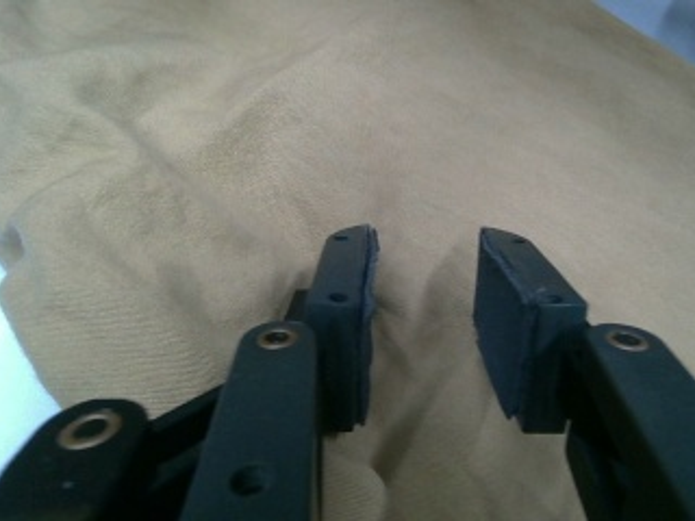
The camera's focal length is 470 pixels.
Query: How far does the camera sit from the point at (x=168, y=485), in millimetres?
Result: 63 mm.
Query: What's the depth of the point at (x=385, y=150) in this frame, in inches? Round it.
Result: 7 in.
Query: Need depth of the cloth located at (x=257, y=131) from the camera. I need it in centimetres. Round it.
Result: 17 cm.
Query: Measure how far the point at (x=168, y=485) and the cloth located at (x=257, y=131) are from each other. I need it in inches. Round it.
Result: 5 in.
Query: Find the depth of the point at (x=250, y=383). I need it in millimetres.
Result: 66 mm.
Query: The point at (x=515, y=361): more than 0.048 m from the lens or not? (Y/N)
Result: Y.
